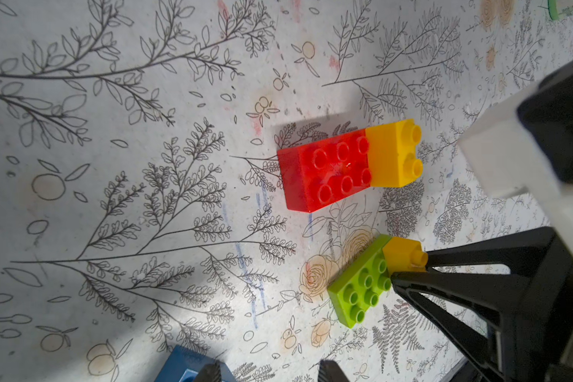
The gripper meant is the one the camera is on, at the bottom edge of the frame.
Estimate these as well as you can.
Query: sideways offset the blue brick at (184, 364) vs gripper
Result: Left: 1.4 inches.
Query: How far does the arm still need to advance before the fingertips are even with the blue brick at (184, 364)?
Result: 0.5 inches.
Query: Is the red rectangular plastic brick at (323, 169) beyond where the jaws end up after a 1.4 inches advance along their pointing direction? Answer yes or no.
Result: Yes.
Query: Find: distance between gripper tips and the lime-green studded brick at (361, 283).
Result: 4.0 inches.
Query: The gripper must shift which way to line up with the red rectangular plastic brick at (323, 169), left or right?
Result: Right.
